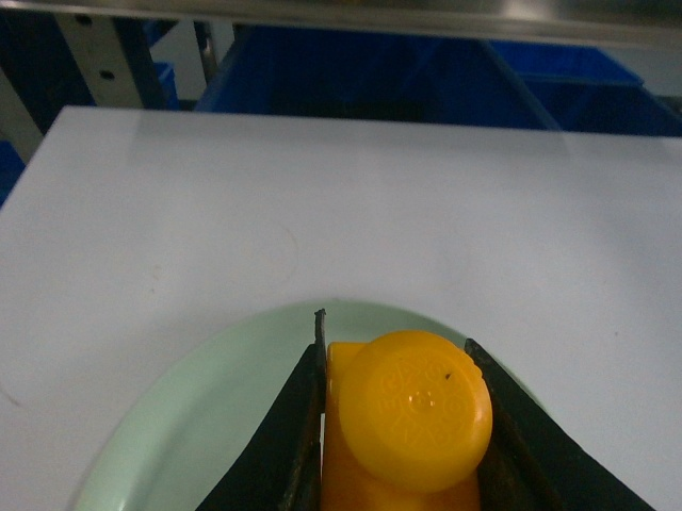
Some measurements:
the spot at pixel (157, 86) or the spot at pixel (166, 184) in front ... The spot at pixel (166, 184).
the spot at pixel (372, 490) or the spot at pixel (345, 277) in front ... The spot at pixel (372, 490).
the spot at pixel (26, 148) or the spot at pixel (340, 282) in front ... The spot at pixel (340, 282).
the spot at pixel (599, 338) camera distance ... 0.221 metres.
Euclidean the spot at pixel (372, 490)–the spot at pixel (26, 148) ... 0.498 metres.
